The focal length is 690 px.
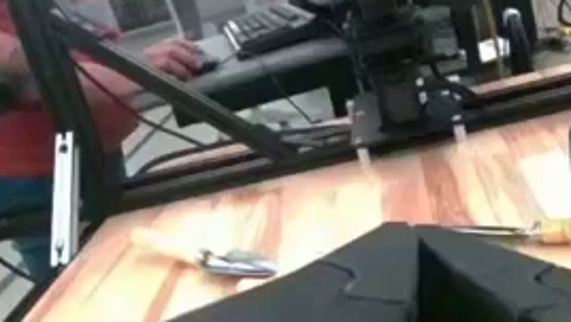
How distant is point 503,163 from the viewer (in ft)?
2.13

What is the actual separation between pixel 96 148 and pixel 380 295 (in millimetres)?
788

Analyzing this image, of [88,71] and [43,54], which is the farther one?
[88,71]

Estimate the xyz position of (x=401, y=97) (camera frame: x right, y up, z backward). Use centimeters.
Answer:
(12.9, 7.1, -75.4)

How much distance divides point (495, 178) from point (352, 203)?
0.14 m

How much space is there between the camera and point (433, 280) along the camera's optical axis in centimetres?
8.3

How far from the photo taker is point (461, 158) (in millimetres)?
692

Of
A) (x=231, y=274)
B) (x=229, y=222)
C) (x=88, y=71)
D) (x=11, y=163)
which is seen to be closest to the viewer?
(x=231, y=274)

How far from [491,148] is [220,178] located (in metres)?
0.31

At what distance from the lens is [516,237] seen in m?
0.51

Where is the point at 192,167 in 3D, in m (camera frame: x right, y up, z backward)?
(-0.113, -0.007, -0.880)

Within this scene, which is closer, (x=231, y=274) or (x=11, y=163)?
(x=231, y=274)

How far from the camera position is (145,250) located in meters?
0.70

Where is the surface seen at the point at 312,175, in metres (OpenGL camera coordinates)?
(0.031, -0.016, -0.770)

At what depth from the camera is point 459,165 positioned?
0.68 m

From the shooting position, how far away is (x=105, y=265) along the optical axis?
0.69 metres

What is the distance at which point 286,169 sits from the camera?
798 mm

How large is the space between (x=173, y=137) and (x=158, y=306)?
1.507ft

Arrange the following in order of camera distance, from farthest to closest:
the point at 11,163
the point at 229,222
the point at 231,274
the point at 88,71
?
the point at 11,163 > the point at 88,71 > the point at 229,222 > the point at 231,274

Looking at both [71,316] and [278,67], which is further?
[278,67]

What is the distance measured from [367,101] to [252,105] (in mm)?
318

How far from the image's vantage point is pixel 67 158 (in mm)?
793

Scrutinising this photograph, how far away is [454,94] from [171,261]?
36.0 centimetres
